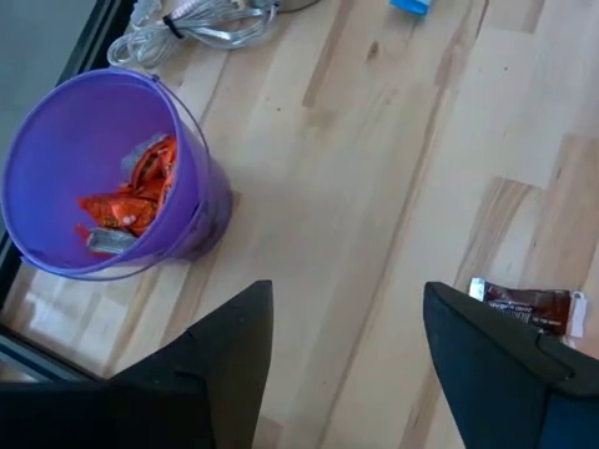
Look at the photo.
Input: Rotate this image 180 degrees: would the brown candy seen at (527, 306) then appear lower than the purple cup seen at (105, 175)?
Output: No
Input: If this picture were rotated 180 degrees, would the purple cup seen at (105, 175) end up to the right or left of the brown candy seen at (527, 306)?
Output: Right
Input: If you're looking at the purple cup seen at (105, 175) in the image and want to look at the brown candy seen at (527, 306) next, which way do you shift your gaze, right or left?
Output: Right
